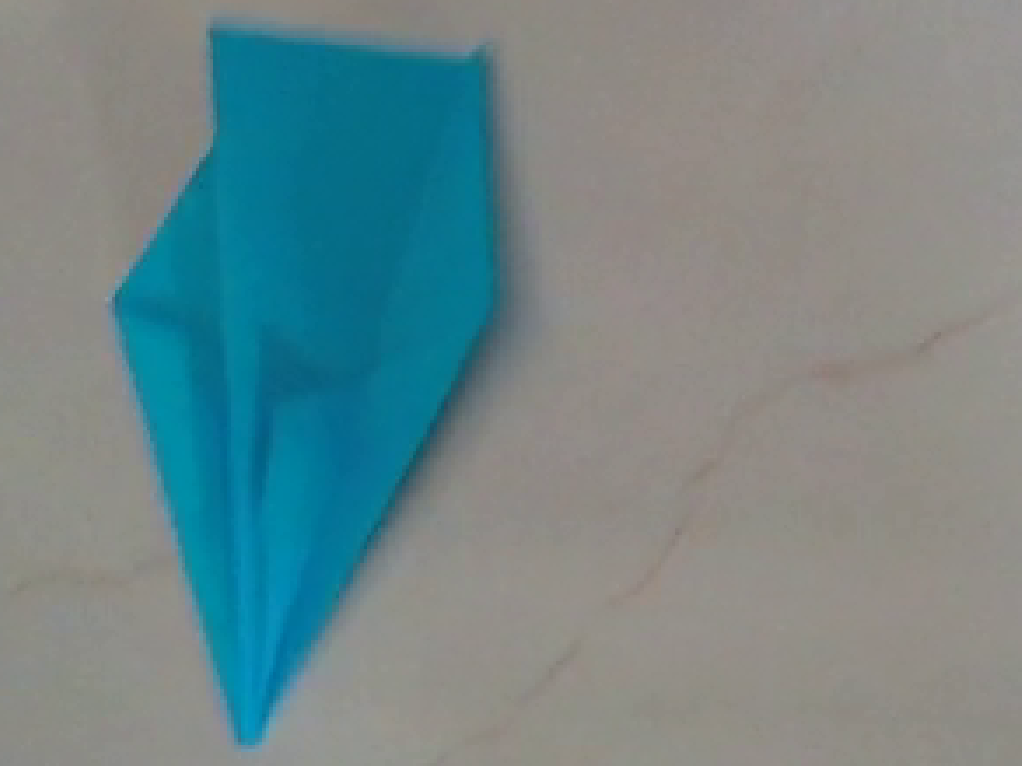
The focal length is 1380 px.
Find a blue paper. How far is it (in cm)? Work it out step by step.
Position in the image: (306, 309)
Edges: (194, 600), (398, 53)
Apparent size = √((398 - 194)² + (600 - 53)²) = 584 px
Actual size ≈ 16.7 cm
Distance from the camera = focal length · actual size / apparent size = 1380 · 16.7 / 584 = 39.5 cm
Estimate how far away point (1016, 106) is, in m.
0.348
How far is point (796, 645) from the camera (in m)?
0.321
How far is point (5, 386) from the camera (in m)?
0.453
